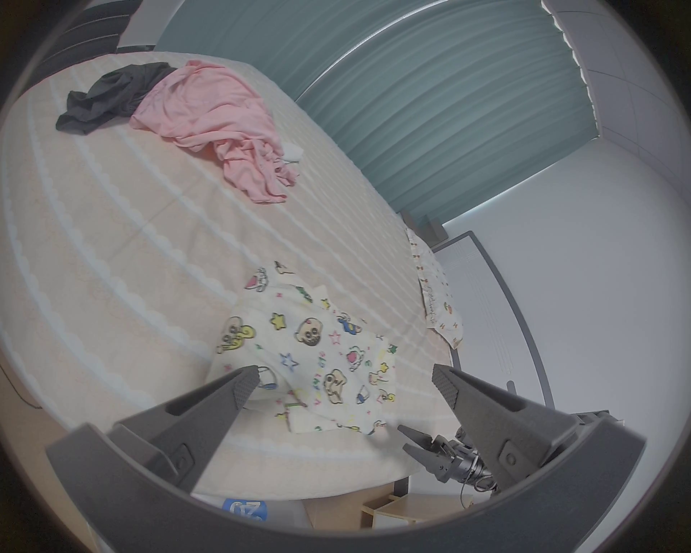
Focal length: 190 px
the point at (392, 436) range from camera: 31.5 centimeters.
the point at (234, 120) range from camera: 24.6 centimeters.
the point at (429, 401) range from camera: 50.8 centimeters.
the point at (417, 367) range from camera: 53.8 centimeters.
the point at (389, 443) range from camera: 30.3 centimeters.
